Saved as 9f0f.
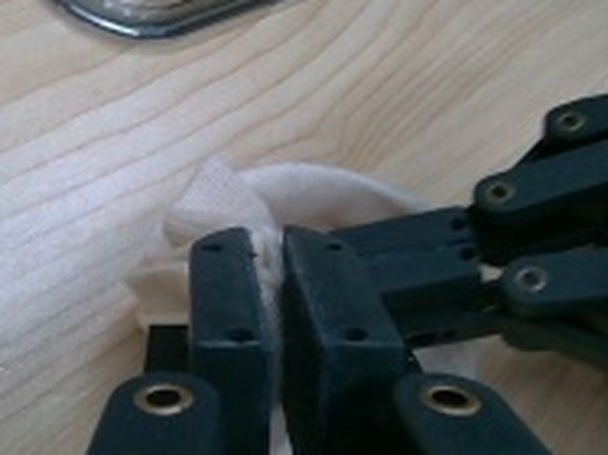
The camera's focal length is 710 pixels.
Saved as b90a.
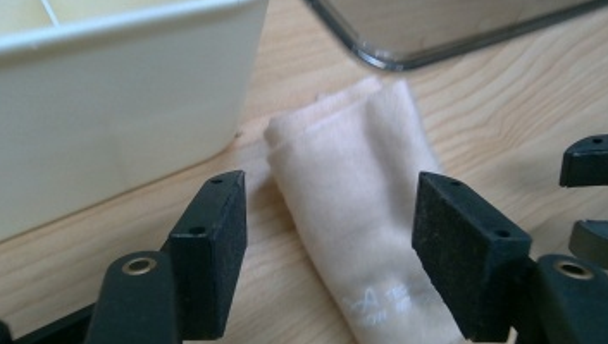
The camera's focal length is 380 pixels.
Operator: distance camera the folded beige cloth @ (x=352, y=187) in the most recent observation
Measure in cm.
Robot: 12.2
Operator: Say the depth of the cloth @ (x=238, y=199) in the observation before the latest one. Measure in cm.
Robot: 14.6
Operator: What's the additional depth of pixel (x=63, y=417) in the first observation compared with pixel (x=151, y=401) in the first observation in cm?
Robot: 6.4
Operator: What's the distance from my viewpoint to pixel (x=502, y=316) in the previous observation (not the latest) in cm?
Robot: 11.9
